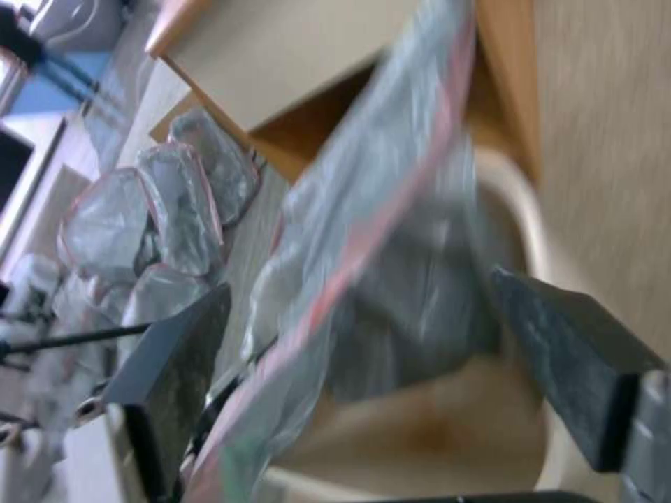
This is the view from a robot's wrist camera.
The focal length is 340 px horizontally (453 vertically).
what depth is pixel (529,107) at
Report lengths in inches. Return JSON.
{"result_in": 19.5}
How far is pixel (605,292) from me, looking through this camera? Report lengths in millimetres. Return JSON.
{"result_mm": 440}
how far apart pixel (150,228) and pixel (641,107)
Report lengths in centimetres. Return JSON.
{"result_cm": 118.0}
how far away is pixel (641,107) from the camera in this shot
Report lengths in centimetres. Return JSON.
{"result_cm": 47.8}
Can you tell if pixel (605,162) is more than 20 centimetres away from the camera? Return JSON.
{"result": true}
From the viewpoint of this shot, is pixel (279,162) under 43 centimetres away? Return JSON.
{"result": false}
